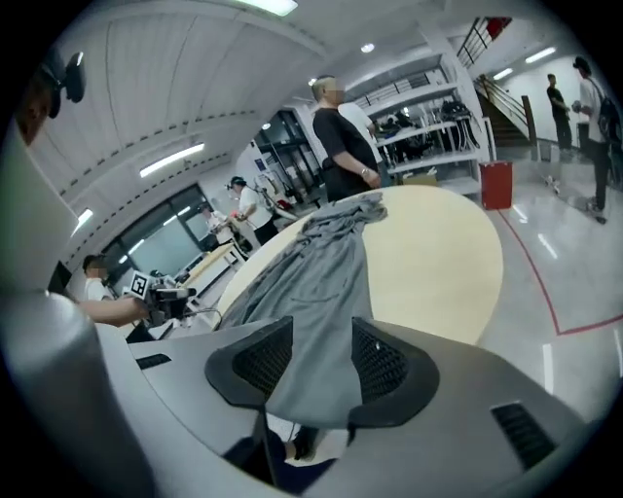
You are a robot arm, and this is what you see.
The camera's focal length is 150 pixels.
pixel 329,208 to pixel 231,150 dist (feet) ... 14.4
depth difference (pixel 280,203 farther than pixel 227,194) (feet) ... 4.5
pixel 224,203 z-depth (feet) ... 10.6
pixel 418,248 depth from viewpoint (feet) ... 1.0
pixel 231,150 or pixel 329,208 farther away ... pixel 231,150
distance from pixel 227,194 to pixel 418,248 (feet) ... 13.7
3D distance between pixel 329,172 and pixel 280,203 (feet) ... 10.1
